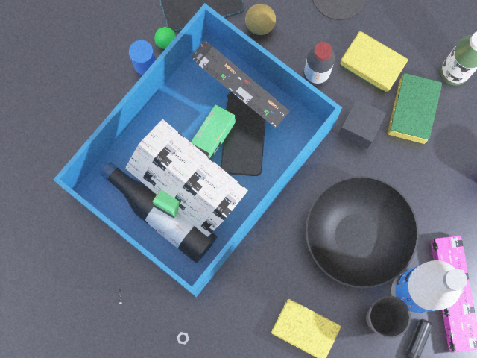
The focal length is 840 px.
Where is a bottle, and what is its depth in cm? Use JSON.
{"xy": [156, 218], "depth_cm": 144.1}
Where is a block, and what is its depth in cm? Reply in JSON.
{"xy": [362, 124], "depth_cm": 147.4}
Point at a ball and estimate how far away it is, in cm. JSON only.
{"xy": [260, 19], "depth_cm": 151.5}
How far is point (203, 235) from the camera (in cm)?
143.6
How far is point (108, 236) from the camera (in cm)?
149.5
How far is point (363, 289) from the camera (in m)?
1.478
